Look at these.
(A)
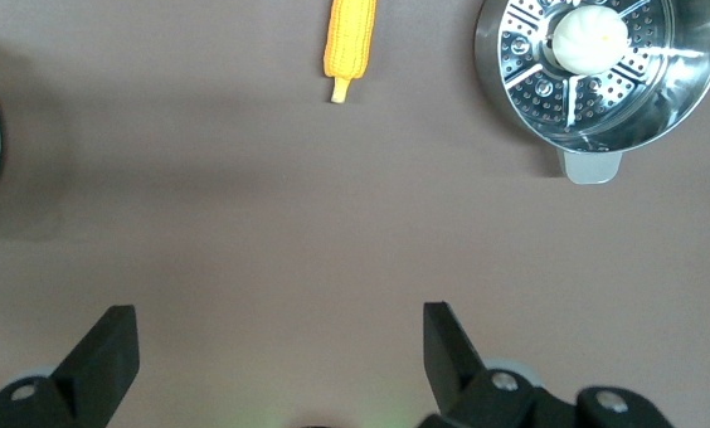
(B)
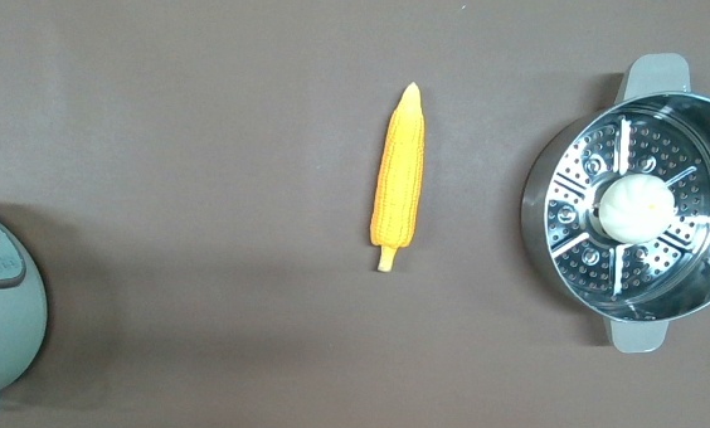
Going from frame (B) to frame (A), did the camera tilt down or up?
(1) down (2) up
1

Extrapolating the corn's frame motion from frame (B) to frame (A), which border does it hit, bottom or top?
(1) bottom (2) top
2

